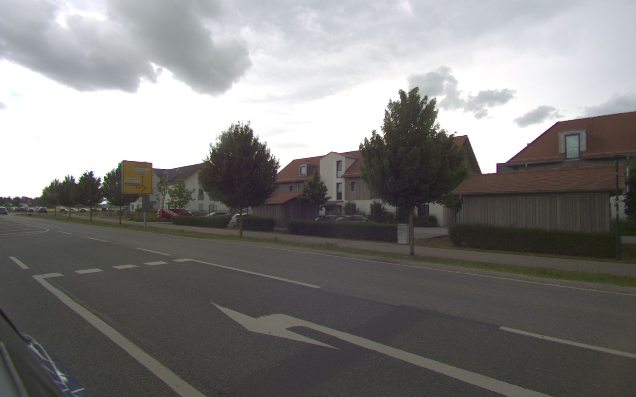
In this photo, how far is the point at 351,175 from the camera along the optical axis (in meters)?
41.6

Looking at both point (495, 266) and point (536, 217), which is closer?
point (495, 266)

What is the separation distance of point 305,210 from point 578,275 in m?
23.4

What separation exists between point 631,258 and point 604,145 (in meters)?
17.3

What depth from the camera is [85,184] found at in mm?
45369

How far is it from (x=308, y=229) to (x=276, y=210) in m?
5.97

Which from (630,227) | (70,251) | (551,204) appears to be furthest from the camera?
(630,227)

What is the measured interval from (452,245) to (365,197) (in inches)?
884

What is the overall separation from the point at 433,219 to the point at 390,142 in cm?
2256

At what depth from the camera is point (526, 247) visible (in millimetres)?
15846

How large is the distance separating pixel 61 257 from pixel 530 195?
64.3 ft

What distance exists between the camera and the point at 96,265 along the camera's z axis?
828 centimetres

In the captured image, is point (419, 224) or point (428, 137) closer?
point (428, 137)

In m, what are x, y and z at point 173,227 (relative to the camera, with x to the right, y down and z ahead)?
(-16.39, 3.37, 38.67)

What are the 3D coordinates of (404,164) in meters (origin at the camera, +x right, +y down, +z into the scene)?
(3.28, -1.15, 11.86)

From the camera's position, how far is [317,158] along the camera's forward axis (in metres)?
52.9

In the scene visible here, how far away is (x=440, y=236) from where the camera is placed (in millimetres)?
24457

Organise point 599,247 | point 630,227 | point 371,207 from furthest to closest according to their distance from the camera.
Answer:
1. point 371,207
2. point 630,227
3. point 599,247

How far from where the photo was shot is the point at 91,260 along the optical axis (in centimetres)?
910

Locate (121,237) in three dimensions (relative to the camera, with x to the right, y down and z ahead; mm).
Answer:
(-10317, 2068, 17758)

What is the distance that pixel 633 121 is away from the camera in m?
27.4

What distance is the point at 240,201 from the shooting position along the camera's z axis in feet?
70.6
